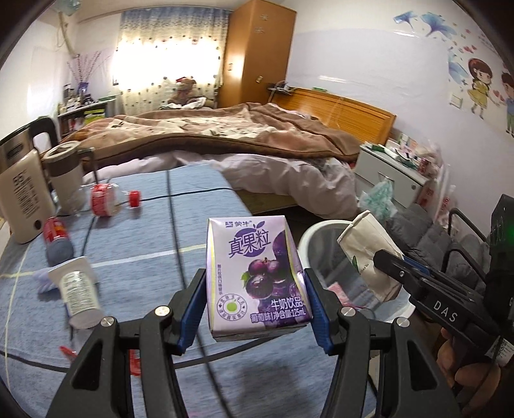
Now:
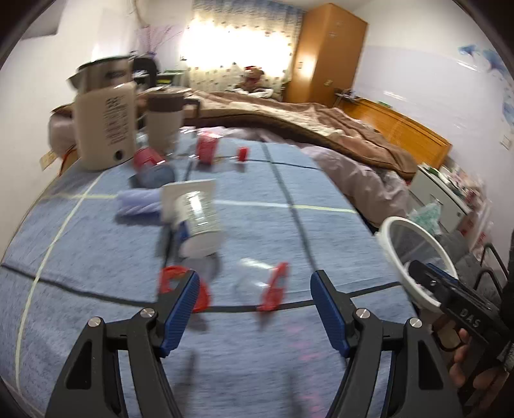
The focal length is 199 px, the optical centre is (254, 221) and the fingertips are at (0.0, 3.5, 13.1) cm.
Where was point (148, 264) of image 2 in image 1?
[62, 336]
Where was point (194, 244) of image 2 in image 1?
[77, 321]
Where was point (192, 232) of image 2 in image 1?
[70, 314]
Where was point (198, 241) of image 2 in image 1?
[78, 319]
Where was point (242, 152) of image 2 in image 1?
[132, 197]
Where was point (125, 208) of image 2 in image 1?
[40, 286]
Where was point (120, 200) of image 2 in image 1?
[37, 280]
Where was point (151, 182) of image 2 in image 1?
[55, 256]
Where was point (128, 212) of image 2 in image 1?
[43, 289]
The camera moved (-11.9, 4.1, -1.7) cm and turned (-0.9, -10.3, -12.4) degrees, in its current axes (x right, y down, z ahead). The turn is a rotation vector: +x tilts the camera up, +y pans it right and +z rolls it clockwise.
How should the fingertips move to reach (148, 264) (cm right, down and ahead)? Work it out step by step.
Same point in image 1: (62, 336)
Lens distortion: too large to triangulate
Estimated depth ≈ 17.3 cm
Right of the camera ≈ -10.4 cm
Down from the camera ≈ 4.3 cm
Offset = (right, down, depth) - fingertips = (-10.4, 4.3, 17.3) - (0.0, 3.5, 13.1) = (-10.4, 0.8, 4.2) cm
Between the fingers? no
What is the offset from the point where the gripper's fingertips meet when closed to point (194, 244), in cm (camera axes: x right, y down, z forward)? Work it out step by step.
Same point in image 1: (77, 321)
Lens distortion: too large to triangulate
Estimated depth ≈ 17.2 cm
Right of the camera ≈ -5.3 cm
Down from the camera ≈ 2.1 cm
Offset = (right, down, depth) - fingertips = (-5.3, 2.1, 17.2) - (0.0, 3.5, 13.1) = (-5.3, -1.4, 4.1) cm
Between the fingers? no
